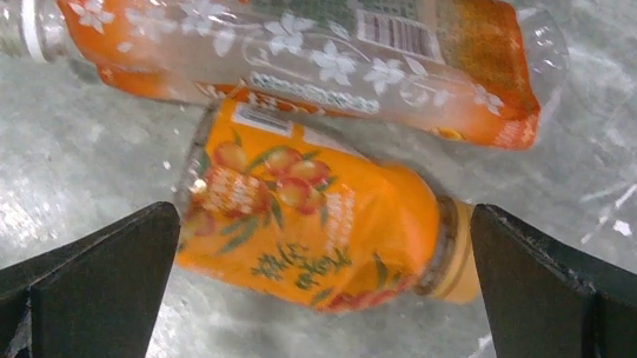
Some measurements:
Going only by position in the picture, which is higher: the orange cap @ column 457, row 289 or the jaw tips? The jaw tips
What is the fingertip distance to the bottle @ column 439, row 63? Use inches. 2.8in
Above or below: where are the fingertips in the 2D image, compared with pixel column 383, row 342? Above
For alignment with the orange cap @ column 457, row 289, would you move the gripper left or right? Right
